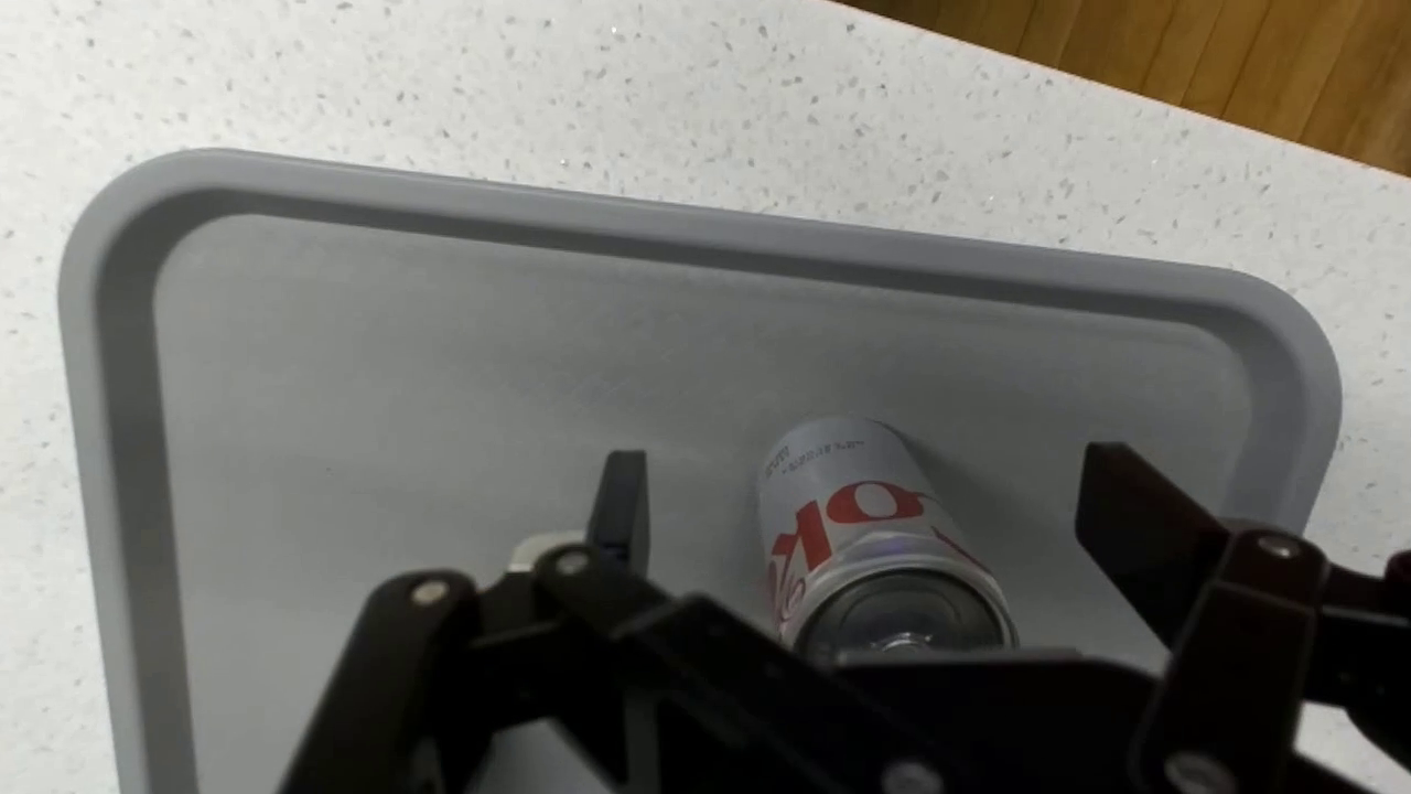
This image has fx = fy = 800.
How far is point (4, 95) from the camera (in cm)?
24.8
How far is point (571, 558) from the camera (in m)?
0.113
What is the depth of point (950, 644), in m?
0.185
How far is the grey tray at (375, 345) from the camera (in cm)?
26.2
